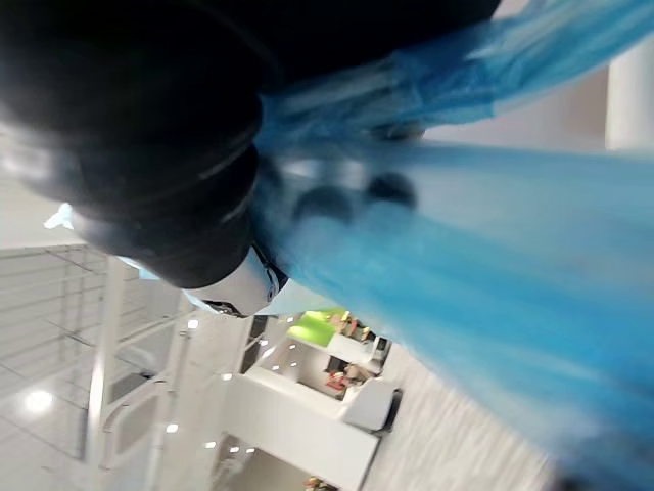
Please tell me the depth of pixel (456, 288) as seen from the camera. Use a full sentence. In this image, the depth of pixel (456, 288) is roughly 10.0 centimeters.
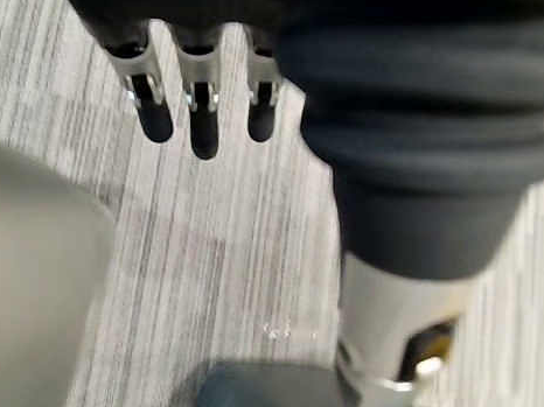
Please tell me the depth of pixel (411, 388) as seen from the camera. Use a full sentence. In this image, the depth of pixel (411, 388) is roughly 14.8 centimeters.
